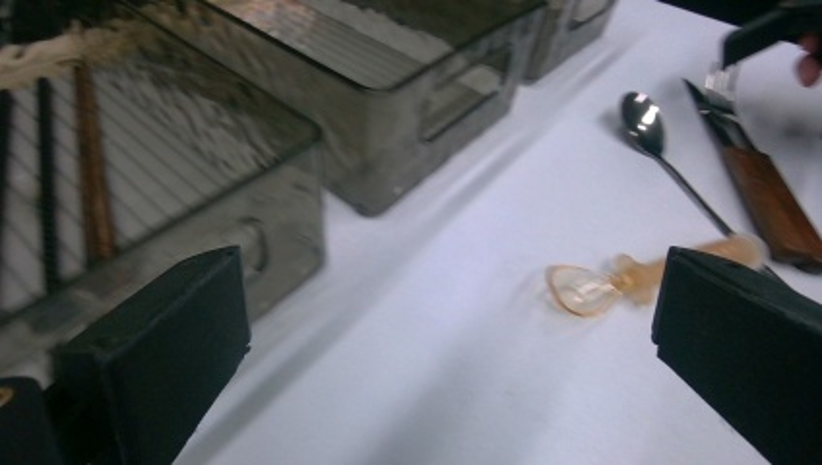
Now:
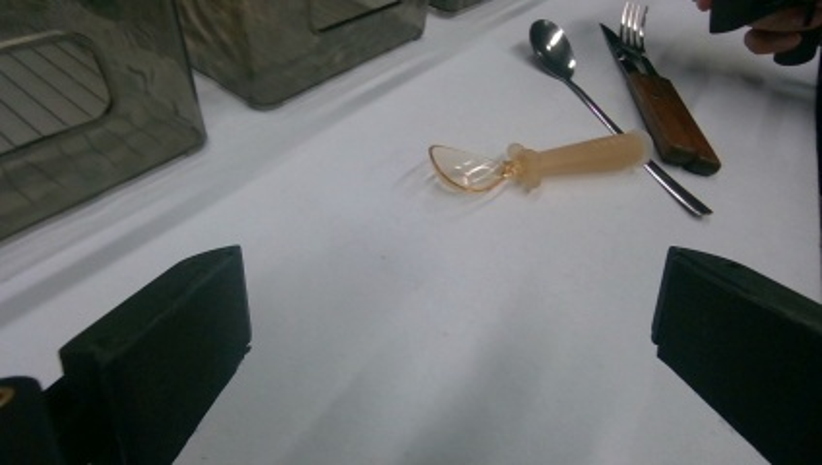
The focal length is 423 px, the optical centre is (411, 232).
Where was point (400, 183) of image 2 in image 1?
[513, 300]
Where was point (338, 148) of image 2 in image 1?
[448, 260]
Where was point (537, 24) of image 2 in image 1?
[629, 98]
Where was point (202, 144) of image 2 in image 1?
[324, 263]
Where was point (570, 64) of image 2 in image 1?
[663, 141]
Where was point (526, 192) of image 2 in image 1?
[637, 308]
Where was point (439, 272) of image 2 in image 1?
[564, 409]
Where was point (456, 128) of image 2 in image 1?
[558, 229]
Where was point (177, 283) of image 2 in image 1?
on the gripper
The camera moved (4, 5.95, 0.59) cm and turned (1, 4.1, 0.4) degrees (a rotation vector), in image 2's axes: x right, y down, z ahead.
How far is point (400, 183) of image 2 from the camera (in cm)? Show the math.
Same point in image 1: (513, 300)
Lens distortion: small
Without the rotation = (513, 300) rotated by (-1, -4.1, -0.4) degrees = (482, 306)
Shift in y = 306 - 183 = 123 px
Pixels from centre = 306 - 232 = 74 px
Depth = (focal length · move down - pixels from centre · move ahead) / shift = (423 · 5.95 - 74 · 0.59) / 123 = (2516.85 - 43.66) / 123 = 2473.19 / 123 = 20.1 cm
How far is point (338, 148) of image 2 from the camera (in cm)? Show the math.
Same point in image 1: (448, 260)
Lens distortion: small
Without the rotation = (448, 260) rotated by (-1, -4.1, -0.4) degrees = (418, 267)
Shift in y = 267 - 148 = 119 px
Pixels from centre = 267 - 232 = 35 px
Depth = (focal length · move down - pixels from centre · move ahead) / shift = (423 · 5.95 - 35 · 0.59) / 119 = (2516.85 - 20.65) / 119 = 2496.2 / 119 = 21.0 cm
